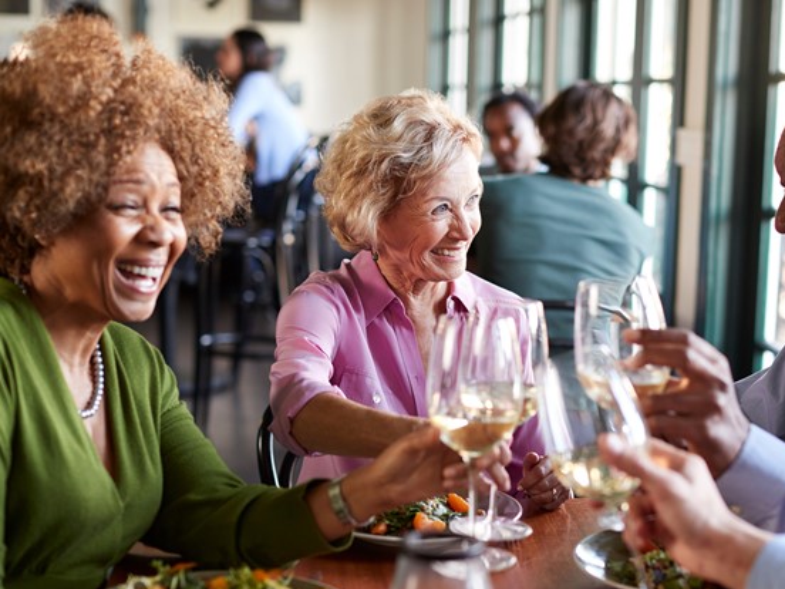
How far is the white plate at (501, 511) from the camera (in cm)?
185.1
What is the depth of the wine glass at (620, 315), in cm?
147.9
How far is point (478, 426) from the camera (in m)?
1.44
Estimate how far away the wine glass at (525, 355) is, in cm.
168.7
